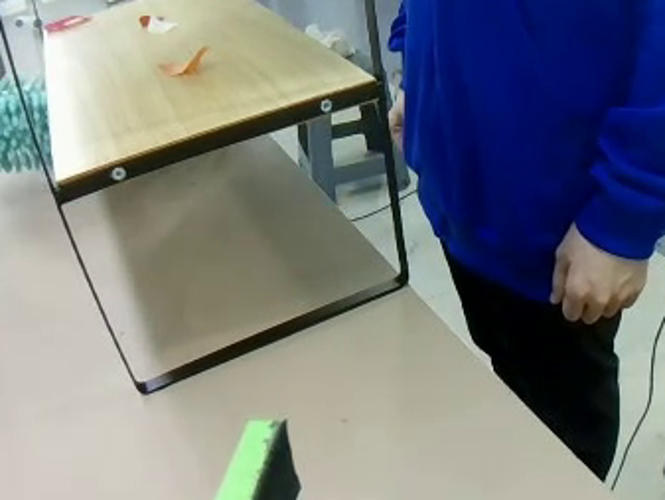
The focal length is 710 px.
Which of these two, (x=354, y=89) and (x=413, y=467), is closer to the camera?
(x=413, y=467)

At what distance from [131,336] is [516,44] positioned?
1.190 feet

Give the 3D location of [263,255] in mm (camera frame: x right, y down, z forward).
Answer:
(-57, 5, 584)

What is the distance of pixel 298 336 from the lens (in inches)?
19.47

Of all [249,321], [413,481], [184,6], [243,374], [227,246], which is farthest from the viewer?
[184,6]

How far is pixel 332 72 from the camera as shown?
45.2cm

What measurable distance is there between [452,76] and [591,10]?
0.140 metres

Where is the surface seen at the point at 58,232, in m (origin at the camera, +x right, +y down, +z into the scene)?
(-0.271, -0.015, 0.665)

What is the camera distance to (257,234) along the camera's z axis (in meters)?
0.611

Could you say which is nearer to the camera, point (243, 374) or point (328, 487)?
point (328, 487)

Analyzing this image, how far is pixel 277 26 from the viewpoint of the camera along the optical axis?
555 mm

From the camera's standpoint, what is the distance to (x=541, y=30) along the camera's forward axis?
0.478 meters

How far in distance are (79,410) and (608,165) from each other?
42.0 cm

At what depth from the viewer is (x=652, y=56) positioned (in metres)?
0.432

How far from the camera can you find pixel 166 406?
1.501 feet

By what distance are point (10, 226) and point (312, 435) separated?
447 mm

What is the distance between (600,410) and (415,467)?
495mm

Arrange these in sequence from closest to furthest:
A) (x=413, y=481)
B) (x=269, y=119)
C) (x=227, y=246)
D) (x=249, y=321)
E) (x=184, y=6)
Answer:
(x=413, y=481) → (x=269, y=119) → (x=249, y=321) → (x=227, y=246) → (x=184, y=6)

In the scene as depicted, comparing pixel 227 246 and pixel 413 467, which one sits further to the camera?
pixel 227 246

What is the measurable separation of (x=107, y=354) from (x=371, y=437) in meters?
0.217

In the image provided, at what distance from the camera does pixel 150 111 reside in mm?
441

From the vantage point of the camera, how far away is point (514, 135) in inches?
21.45

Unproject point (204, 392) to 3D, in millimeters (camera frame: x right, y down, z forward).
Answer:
(-87, 94, 463)
